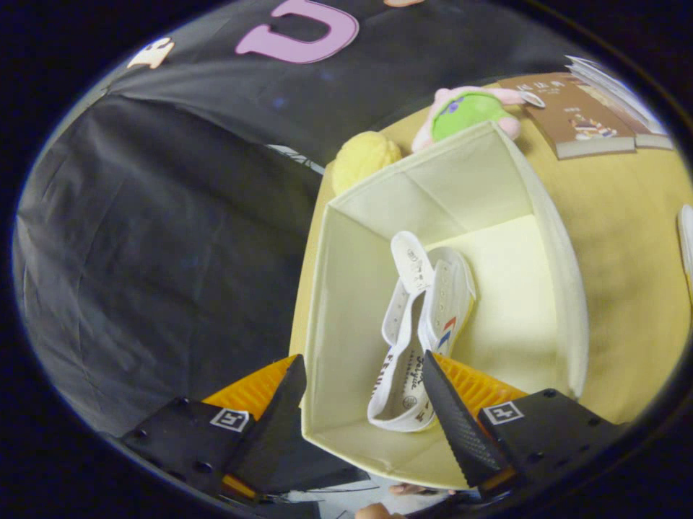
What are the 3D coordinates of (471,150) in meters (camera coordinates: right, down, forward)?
(0.097, -0.101, 0.150)

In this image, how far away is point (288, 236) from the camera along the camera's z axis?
67.8cm

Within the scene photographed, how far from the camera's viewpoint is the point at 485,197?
20.0 centimetres

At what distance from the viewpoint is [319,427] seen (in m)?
0.150

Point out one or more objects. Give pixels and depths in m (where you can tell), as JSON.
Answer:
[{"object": "cream fabric storage box", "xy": [551, 238]}, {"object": "yellow plush toy", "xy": [363, 158], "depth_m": 0.383}, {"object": "white shoe", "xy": [417, 324]}]

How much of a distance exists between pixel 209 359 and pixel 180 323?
0.421 feet

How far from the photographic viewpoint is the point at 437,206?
22.5 cm

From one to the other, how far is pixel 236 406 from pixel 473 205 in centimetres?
26.5

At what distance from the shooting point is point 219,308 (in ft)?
1.743

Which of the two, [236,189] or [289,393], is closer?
[289,393]

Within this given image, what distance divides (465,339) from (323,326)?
0.161 meters

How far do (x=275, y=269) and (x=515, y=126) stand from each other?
0.638m

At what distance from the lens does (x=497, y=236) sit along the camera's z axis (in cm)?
23.4

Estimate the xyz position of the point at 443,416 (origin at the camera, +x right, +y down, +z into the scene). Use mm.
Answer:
(46, 88, 84)

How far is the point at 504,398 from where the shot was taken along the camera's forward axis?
0.068 meters

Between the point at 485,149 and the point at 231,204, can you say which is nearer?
the point at 485,149

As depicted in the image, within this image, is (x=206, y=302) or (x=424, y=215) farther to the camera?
(x=206, y=302)

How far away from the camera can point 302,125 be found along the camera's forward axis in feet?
2.076
